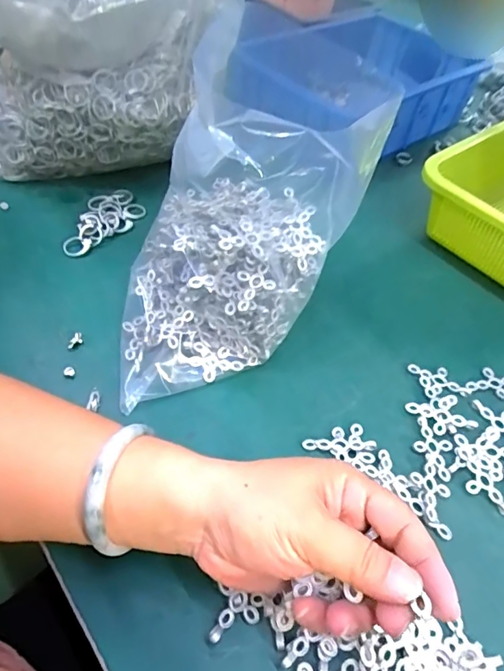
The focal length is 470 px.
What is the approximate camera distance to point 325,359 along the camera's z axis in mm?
378

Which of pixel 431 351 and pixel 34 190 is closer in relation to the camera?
pixel 431 351

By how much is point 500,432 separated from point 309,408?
0.142 meters

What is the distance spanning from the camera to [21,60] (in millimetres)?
426

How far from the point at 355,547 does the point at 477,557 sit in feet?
0.478

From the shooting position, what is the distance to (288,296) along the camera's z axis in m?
0.376

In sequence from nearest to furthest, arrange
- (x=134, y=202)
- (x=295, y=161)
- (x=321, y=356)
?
(x=295, y=161) → (x=321, y=356) → (x=134, y=202)

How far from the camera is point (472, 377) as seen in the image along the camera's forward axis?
379mm

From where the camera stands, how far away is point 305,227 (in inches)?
15.26

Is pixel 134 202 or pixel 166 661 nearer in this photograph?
pixel 166 661

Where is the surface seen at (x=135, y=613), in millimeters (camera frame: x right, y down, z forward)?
(-64, 153, 251)

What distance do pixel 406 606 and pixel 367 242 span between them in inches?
14.55

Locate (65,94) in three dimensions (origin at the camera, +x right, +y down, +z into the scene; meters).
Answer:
(-0.162, -0.209, 0.409)

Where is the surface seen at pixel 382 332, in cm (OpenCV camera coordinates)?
(11.4, -0.2, 40.9)

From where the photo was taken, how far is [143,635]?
0.245 m

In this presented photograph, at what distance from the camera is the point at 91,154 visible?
0.463 meters

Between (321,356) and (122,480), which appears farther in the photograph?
(321,356)

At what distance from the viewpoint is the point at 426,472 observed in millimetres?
320

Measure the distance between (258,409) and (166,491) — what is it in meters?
0.137

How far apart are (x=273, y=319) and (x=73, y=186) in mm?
287

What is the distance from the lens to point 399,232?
20.23 inches

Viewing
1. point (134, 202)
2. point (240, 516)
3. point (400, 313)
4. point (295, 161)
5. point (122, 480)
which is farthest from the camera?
point (134, 202)

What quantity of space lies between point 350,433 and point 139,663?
0.627ft
